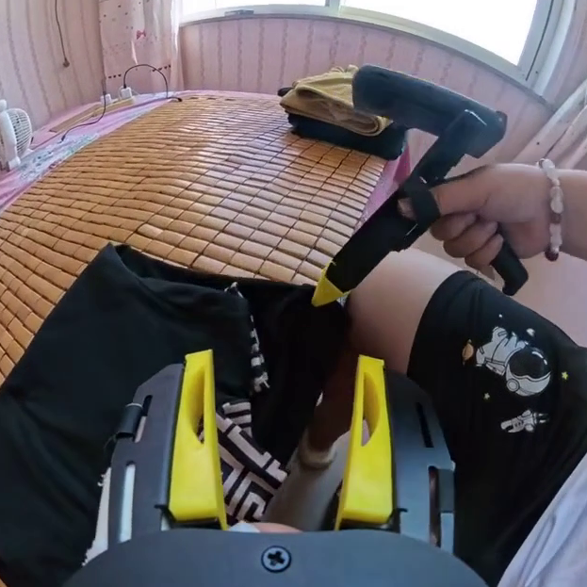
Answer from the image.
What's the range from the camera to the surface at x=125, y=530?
Roughly 39 millimetres
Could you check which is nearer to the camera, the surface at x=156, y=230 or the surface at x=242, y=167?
The surface at x=156, y=230
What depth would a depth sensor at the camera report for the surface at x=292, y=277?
Roughly 318 millimetres
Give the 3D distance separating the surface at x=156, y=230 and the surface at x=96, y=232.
Roughly 118 millimetres
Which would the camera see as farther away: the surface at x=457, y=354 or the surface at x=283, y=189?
The surface at x=283, y=189
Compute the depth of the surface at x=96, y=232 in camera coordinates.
Roughly 361 millimetres
